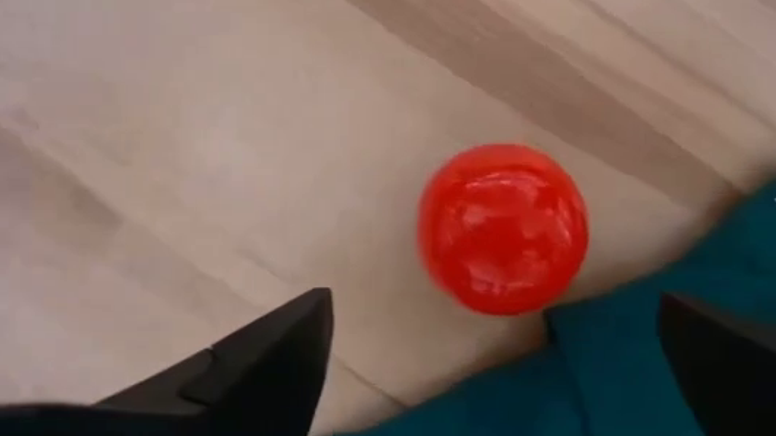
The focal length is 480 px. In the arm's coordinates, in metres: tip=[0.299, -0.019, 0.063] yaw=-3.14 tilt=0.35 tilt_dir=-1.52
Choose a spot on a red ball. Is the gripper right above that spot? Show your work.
Red ball: pixel (502, 206)
Spot straight below the gripper: (485, 292)
Gap right in the image ≈ 0.004 m
Gap up in the image ≈ 0.026 m
Image right, in the arm's axes = (cos(yaw), sin(yaw)) = (cos(-3.14), sin(-3.14)) = (-1.000, -0.002)
Image up, in the arm's axes = (-sin(yaw), cos(yaw)) = (0.002, -1.000)
Move = gap right × image right + gap up × image up = 0.004 × (-1.000, -0.002) + 0.026 × (0.002, -1.000) = (-0.004, -0.026) m
Target = tip + move = (0.299, -0.019) + (-0.004, -0.026) = (0.295, -0.045) m
Length of the move = √((-0.004)² + (-0.026)²) = 0.026 m
Lined up (within 0.02 m)? 0.026 ≥ 0.02, so no
